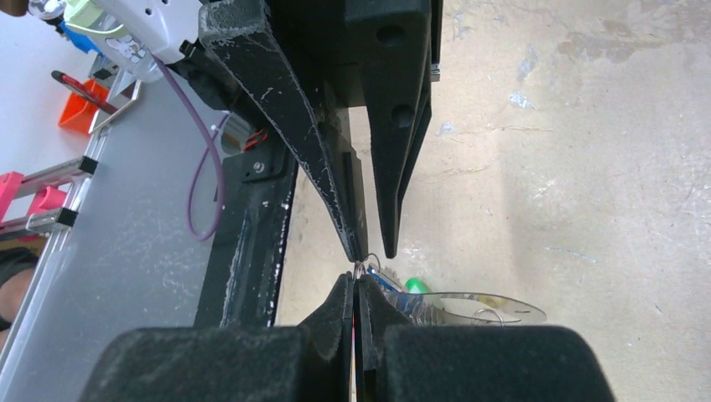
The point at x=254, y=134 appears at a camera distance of 479 mm.
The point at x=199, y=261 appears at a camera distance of 452 mm.
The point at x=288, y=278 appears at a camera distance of 382 mm.
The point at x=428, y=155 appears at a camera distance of 353 mm.
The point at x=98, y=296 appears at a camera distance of 532 mm.
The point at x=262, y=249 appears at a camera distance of 412 mm.
